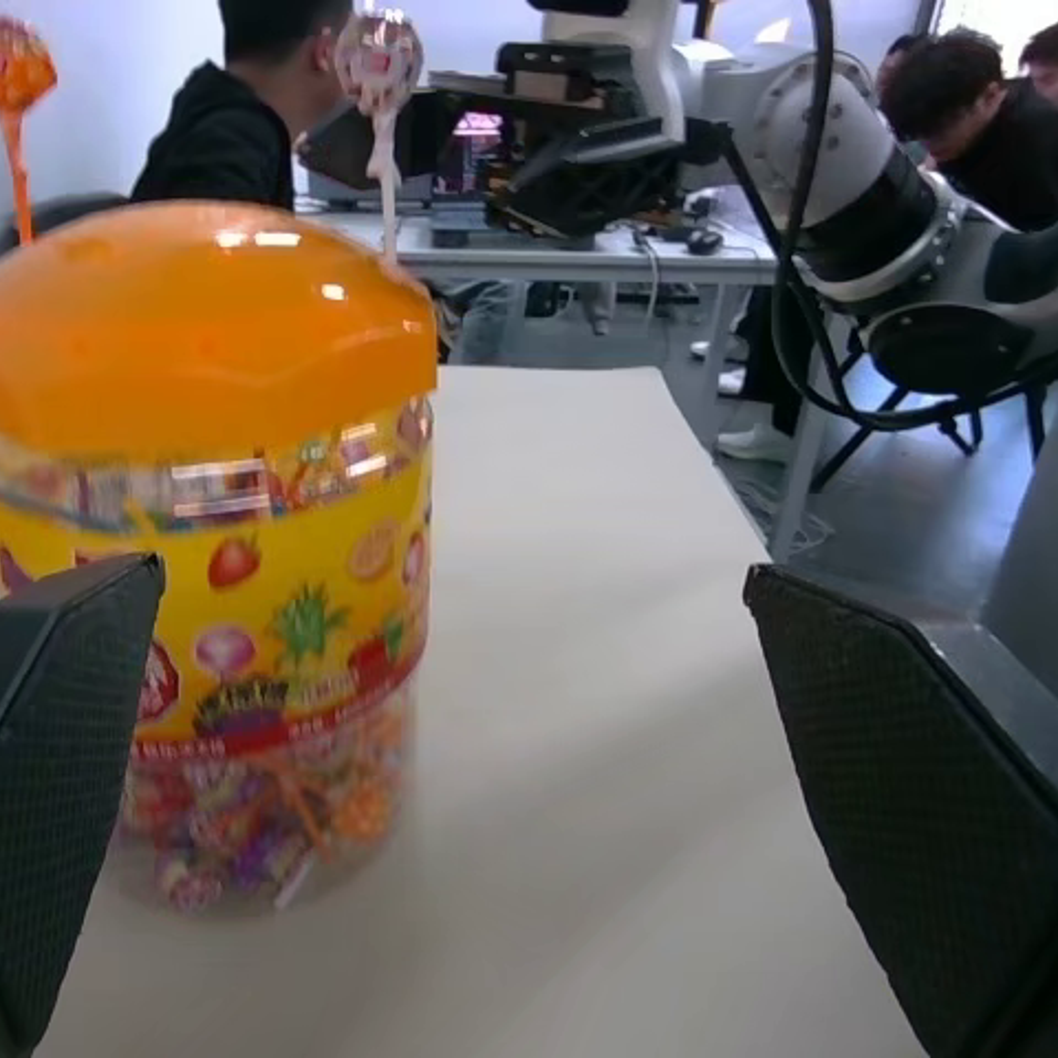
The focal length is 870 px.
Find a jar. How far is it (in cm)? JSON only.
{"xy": [192, 384], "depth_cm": 19.4}
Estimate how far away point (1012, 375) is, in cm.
36.5
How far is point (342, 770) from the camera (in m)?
0.253
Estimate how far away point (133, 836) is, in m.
0.270
